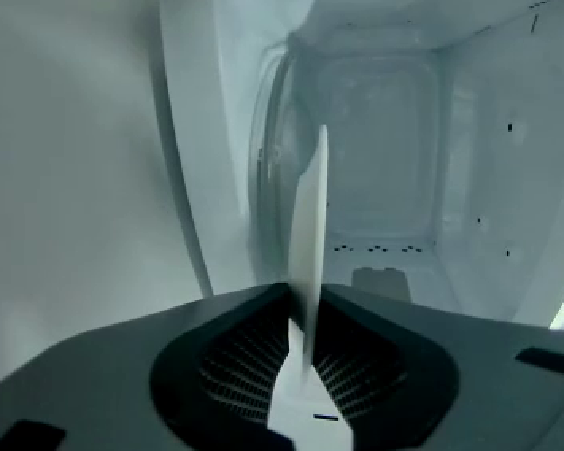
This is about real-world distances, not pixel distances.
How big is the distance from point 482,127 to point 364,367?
262 mm

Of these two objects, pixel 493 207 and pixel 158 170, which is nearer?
pixel 158 170

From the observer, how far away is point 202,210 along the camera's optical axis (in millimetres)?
116

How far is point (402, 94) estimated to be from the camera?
26.0 cm

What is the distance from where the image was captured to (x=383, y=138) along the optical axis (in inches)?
11.63

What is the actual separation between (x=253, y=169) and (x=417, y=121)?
0.903 ft

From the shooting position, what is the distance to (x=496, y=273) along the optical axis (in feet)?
0.624

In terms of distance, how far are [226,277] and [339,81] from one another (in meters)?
0.275

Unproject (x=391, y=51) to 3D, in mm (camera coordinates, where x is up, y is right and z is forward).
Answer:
(212, 139, 229)

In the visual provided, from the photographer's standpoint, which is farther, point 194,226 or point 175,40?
point 194,226

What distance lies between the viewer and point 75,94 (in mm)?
57

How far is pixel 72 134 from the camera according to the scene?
6.0 cm

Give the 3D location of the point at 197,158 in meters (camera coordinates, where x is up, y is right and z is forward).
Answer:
(0.029, -0.039, 0.103)

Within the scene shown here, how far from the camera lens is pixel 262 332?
9.7cm

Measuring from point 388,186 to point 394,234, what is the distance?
8.0cm

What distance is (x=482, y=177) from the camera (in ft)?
0.692

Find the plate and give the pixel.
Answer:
[307,218]

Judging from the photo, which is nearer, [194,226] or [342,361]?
[342,361]
